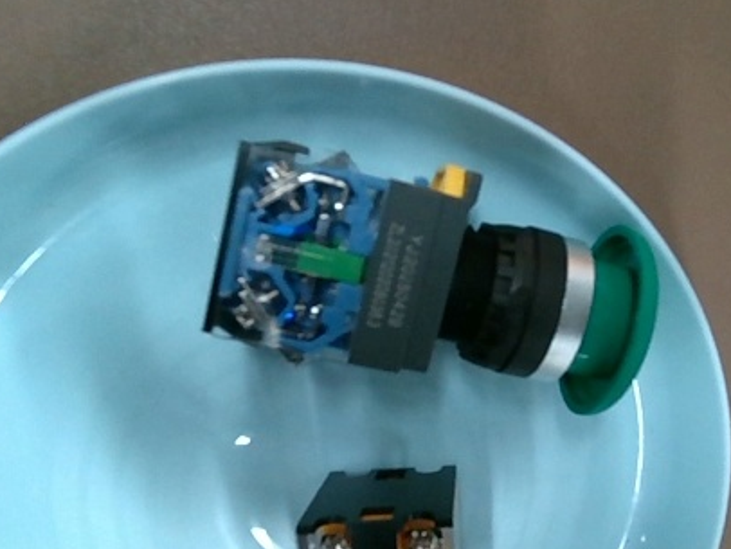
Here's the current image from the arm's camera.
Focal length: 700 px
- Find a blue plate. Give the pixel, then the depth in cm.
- <24, 443>, 14.9 cm
